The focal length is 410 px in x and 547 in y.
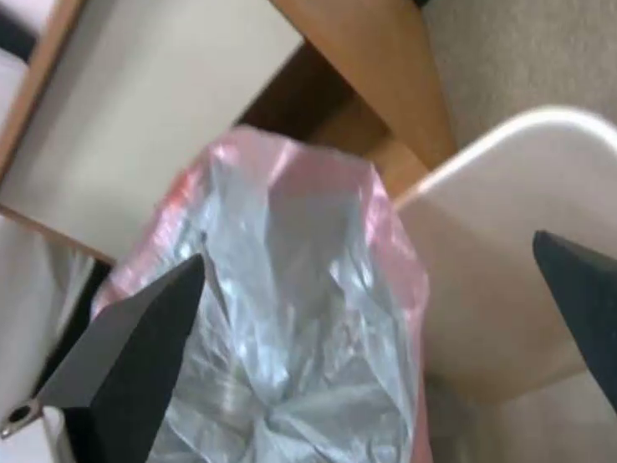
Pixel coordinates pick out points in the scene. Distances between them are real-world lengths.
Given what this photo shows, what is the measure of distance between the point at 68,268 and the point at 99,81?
28.6cm

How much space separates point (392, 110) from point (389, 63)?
0.225 ft

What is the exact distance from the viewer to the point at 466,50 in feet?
1.96

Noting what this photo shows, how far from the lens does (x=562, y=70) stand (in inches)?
18.76

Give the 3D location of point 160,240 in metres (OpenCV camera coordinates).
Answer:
(-0.100, 0.004, 0.285)

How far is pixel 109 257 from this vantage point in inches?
22.04

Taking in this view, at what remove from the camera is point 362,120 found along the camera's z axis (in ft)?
2.01

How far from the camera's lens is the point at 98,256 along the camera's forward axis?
1.828 ft

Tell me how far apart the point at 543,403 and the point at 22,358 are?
594 mm

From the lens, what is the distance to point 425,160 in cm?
46.9

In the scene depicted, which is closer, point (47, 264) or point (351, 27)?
point (351, 27)

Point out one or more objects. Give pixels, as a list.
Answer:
- bag (296, 329)

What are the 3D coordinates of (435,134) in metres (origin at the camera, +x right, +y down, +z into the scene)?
(0.165, -0.095, 0.514)

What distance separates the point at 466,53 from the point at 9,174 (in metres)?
0.60

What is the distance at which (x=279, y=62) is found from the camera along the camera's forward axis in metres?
0.38

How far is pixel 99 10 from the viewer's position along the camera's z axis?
33.6cm

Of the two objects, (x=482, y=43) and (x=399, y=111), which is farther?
(x=482, y=43)

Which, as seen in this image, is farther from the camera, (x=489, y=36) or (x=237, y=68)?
(x=489, y=36)
